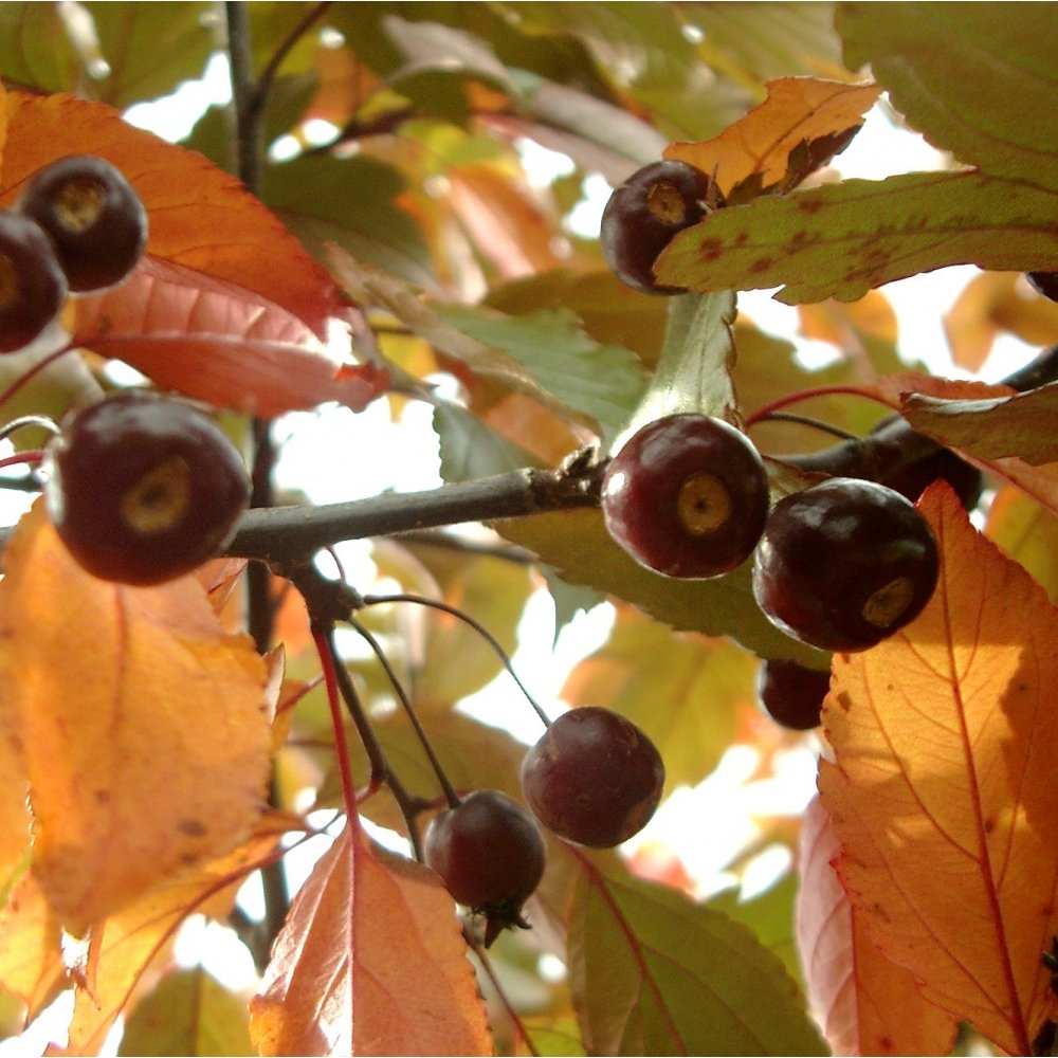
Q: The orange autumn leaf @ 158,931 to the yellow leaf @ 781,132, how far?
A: 10cm.
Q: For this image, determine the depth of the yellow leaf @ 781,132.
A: 17cm.
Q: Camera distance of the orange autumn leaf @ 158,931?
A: 19cm.
